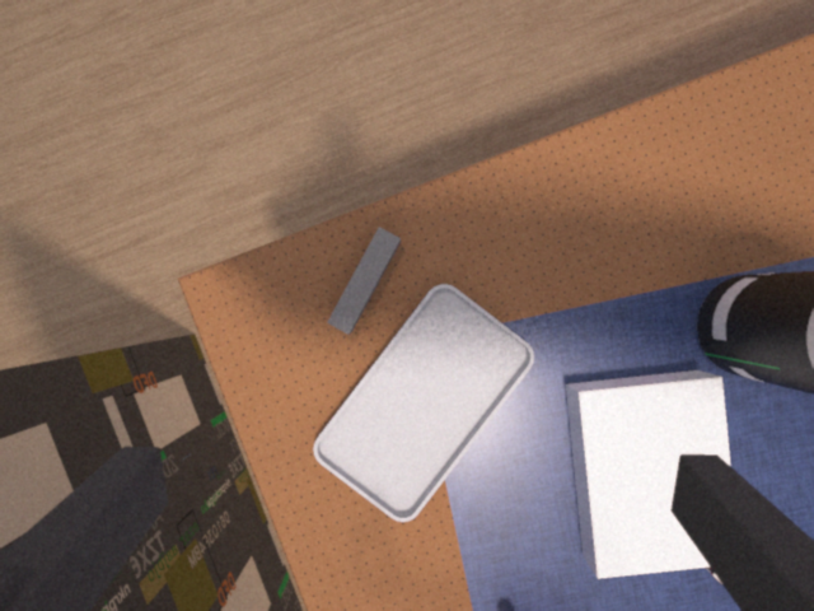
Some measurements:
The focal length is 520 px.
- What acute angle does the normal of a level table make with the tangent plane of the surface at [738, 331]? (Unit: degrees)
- 0 degrees
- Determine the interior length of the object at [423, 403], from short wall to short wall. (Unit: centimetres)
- 13.8 centimeters
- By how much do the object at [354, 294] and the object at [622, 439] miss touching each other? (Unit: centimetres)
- 14.0 centimeters
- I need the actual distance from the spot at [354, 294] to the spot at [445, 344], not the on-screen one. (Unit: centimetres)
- 6.9 centimeters
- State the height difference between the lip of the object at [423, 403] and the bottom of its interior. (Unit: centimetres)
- 0.9 centimeters
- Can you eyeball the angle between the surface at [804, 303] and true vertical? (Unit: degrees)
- 0 degrees
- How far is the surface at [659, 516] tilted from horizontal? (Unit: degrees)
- 0 degrees
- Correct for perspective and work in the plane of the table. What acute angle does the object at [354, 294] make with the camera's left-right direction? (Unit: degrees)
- 61 degrees
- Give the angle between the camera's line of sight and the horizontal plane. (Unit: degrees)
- 89 degrees
